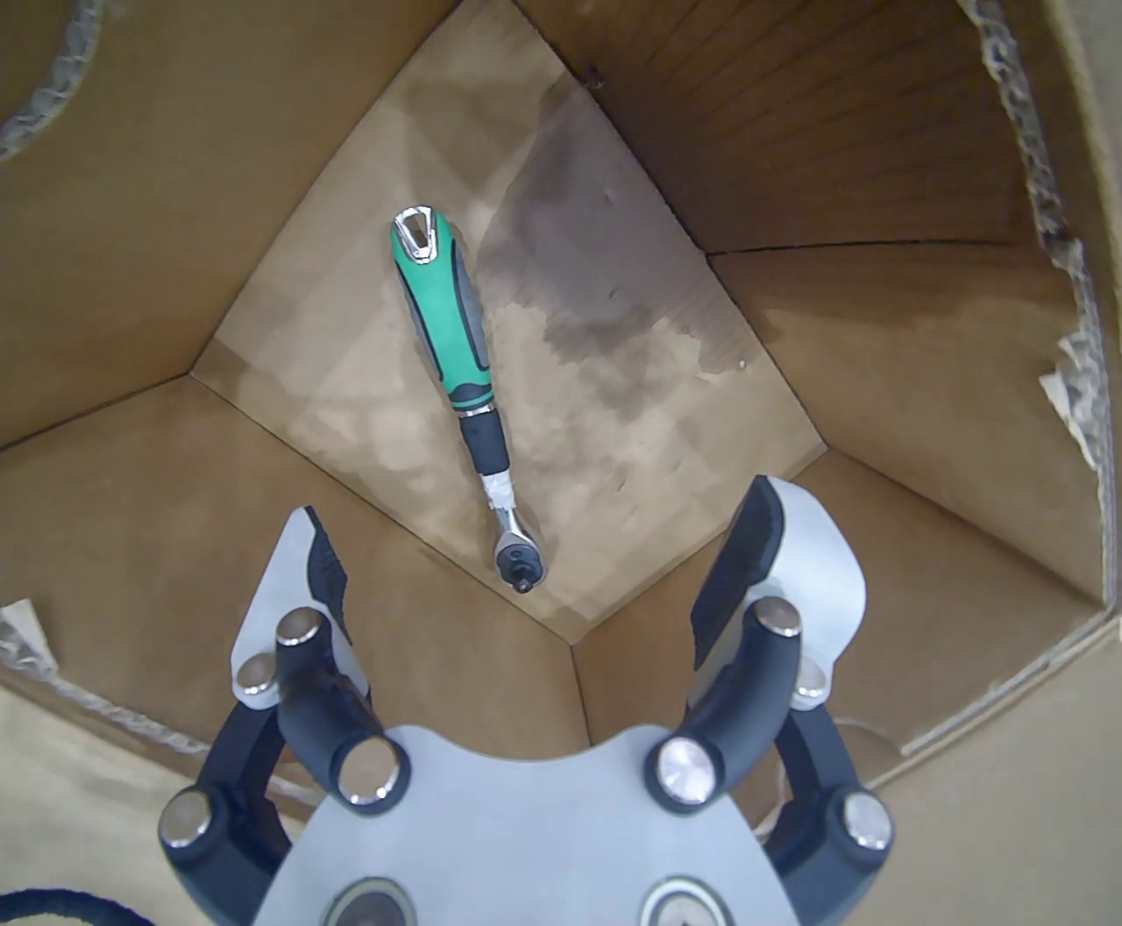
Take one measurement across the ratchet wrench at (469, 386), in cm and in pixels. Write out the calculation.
True size: about 20.0 cm
Endpoints: (412, 206), (534, 586)
Size in pixels = sqrt((534 - 412)^2 + (586 - 206)^2) = 399 px
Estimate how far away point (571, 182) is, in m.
0.185
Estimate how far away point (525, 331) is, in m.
0.213
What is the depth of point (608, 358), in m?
0.222
